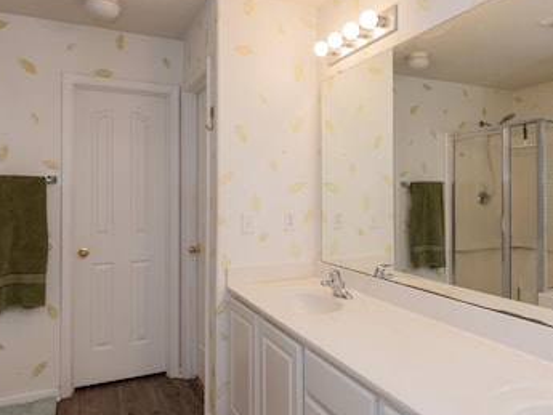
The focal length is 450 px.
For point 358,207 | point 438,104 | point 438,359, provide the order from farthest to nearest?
point 358,207 > point 438,104 > point 438,359

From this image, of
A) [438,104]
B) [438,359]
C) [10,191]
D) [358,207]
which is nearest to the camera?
[438,359]

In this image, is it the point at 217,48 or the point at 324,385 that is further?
the point at 217,48

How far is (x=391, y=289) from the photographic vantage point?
1924 millimetres

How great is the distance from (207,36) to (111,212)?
1.34 meters

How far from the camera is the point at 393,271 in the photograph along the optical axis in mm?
1944

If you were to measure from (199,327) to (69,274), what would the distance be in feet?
2.93

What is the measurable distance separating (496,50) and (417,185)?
0.59m

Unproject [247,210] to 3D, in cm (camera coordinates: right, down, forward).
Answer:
(-15, 1, 239)

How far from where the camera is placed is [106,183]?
3.04 meters

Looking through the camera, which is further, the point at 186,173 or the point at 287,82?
the point at 186,173

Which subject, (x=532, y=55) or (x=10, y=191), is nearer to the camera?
(x=532, y=55)

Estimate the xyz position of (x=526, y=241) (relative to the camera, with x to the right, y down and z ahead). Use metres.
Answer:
(0.80, 0.11, 1.37)

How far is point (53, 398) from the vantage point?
2.85 metres

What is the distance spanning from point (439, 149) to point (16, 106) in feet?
8.07

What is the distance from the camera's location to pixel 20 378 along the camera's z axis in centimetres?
282

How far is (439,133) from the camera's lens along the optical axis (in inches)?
65.8

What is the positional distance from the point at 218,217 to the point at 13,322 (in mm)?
1497

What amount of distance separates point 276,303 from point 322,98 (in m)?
1.17

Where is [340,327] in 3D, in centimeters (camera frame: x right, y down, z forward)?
(24, 43, 161)

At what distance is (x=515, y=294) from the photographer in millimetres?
1382

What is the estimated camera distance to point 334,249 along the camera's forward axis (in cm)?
240

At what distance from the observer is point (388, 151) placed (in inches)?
77.9
